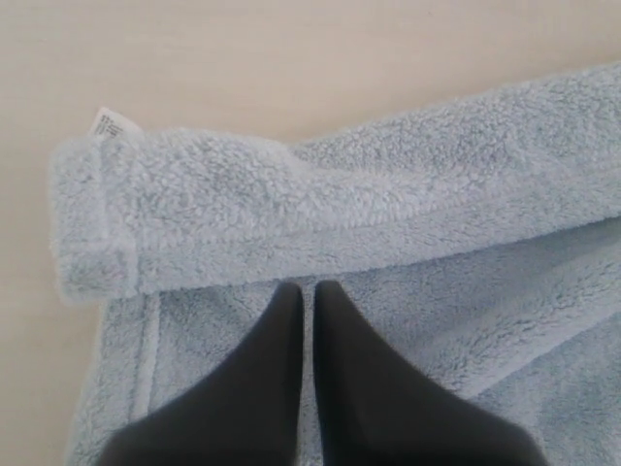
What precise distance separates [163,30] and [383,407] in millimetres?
177

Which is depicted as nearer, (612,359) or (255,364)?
(255,364)

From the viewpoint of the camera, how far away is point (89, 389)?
163 mm

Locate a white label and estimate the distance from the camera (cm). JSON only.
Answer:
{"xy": [110, 125], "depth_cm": 18.9}

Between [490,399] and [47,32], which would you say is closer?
[490,399]

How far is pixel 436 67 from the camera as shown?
0.613 ft

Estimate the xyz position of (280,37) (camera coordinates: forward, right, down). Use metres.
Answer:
(0.191, -0.011, -0.069)

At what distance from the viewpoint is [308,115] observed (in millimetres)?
185

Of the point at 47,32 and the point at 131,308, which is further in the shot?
the point at 47,32

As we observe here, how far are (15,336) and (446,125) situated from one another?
0.572 ft

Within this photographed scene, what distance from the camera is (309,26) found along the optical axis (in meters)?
0.191

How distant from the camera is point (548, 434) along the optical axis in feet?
0.557

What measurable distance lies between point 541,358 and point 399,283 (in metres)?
0.056

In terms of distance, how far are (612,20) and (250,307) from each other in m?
0.177

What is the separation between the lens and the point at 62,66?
0.638 ft

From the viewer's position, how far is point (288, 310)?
99 millimetres

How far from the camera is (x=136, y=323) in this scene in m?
0.166

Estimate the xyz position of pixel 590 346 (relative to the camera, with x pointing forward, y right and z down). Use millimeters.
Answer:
(171, 100, 48)

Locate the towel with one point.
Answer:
(292, 204)
